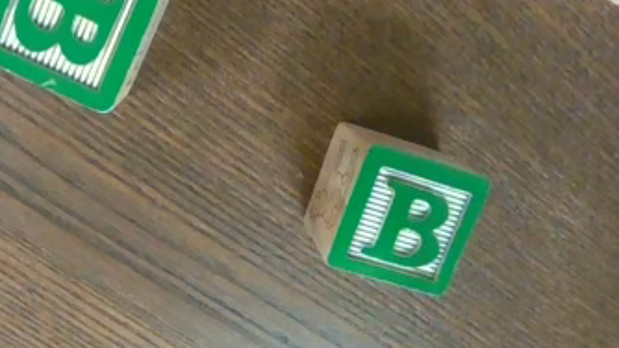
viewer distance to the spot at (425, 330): 0.181 m
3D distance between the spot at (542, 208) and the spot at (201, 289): 0.099 m
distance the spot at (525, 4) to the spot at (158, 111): 0.099 m
